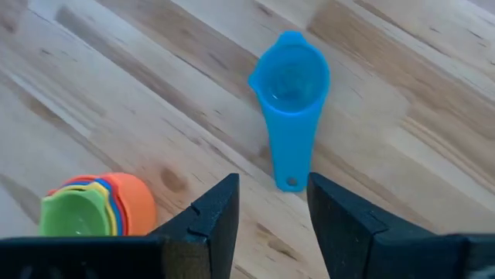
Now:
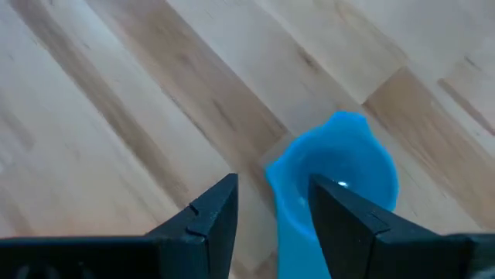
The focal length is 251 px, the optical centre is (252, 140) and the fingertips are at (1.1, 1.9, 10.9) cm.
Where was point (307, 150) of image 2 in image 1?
[269, 63]
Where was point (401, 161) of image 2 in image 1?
[339, 60]
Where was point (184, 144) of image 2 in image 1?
[198, 87]
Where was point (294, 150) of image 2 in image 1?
[261, 64]
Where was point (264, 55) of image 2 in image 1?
[235, 15]
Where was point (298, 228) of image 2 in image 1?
[277, 111]
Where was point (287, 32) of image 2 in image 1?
out of view
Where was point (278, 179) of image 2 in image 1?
[257, 85]
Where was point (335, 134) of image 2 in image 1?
[283, 48]
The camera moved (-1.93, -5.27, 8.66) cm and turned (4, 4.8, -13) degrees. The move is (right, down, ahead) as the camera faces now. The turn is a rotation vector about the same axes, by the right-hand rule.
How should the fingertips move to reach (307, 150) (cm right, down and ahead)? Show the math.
In image 1: (269, 63)
Lens distortion: small
Without the rotation = (269, 63) rotated by (-4, -4.8, 13) degrees = (263, 85)
Parallax in y = 85 - 150 = -65 px
Pixels from centre = 85 - 140 = -55 px
Depth = (focal length * move down - pixels from centre * move ahead) / parallax = (251 * (-5.27) - (-55) * 8.66) / (-65) = (-1322.77 - (-476.3)) / (-65) = -846.47 / (-65) = 13.0 cm
Right of the camera = (x - centre x) * depth / focal length = (307 - 252) * 13.0 / 251 = 2.8 cm
Down from the camera = (y - centre y) * depth / focal length = (150 - 140) * 13.0 / 251 = 0.5 cm
From the fingertips = (right, down, depth) - fingertips = (2.8, 0.5, 13.0) - (1.1, 1.9, 10.9) = (1.7, -1.4, 2.1) cm
Between the fingers? no
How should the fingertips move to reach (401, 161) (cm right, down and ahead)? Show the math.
In image 1: (339, 60)
Lens distortion: small
Without the rotation = (339, 60) rotated by (-4, -4.8, 13) degrees = (328, 99)
Parallax in x = 328 - 401 = -73 px
Pixels from centre = 328 - 252 = 76 px
Depth = (focal length * move right - pixels from centre * move ahead) / parallax = (251 * (-1.93) - 76 * 8.66) / (-73) = (-484.43 - 658.16) / (-73) = -1142.59 / (-73) = 15.7 cm
Right of the camera = (x - centre x) * depth / focal length = (401 - 252) * 15.7 / 251 = 9.3 cm
Down from the camera = (y - centre y) * depth / focal length = (161 - 140) * 15.7 / 251 = 1.3 cm
From the fingertips = (right, down, depth) - fingertips = (9.3, 1.3, 15.7) - (1.1, 1.9, 10.9) = (8.2, -0.6, 4.8) cm
Between the fingers? no
